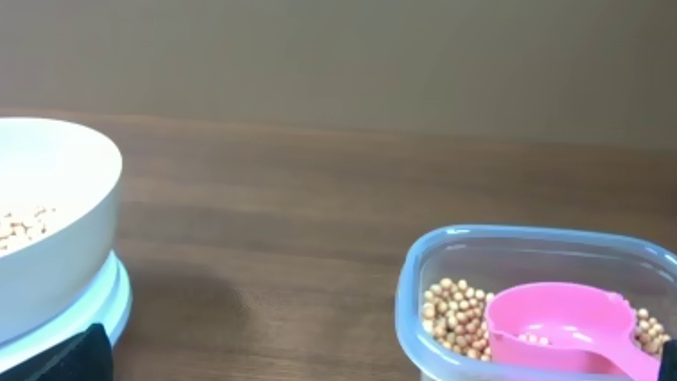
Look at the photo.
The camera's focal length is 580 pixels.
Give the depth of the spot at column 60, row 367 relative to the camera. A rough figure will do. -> About 9 centimetres
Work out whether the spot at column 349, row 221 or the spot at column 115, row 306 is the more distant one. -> The spot at column 349, row 221
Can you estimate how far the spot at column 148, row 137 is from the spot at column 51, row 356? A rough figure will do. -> About 55 centimetres
